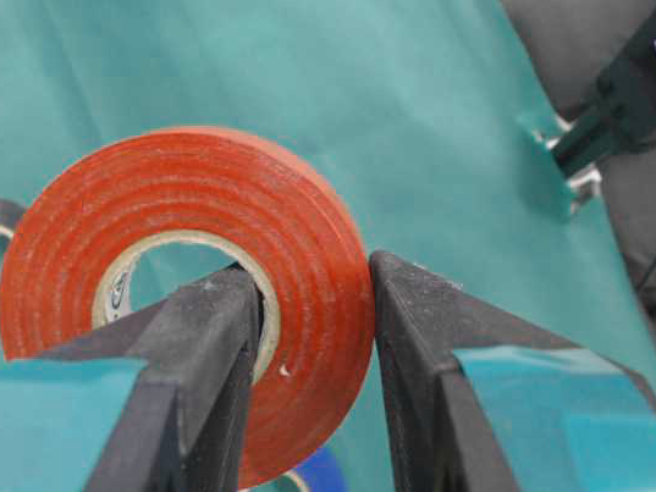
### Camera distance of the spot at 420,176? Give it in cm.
44 centimetres, roughly.

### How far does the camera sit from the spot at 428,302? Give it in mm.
That's 128 millimetres.

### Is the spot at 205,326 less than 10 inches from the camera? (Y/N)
Y

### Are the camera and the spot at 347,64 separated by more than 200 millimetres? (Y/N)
Y

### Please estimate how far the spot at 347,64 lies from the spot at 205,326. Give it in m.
About 0.36 metres, straight-line.

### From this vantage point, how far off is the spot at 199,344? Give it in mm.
Around 107 millimetres.

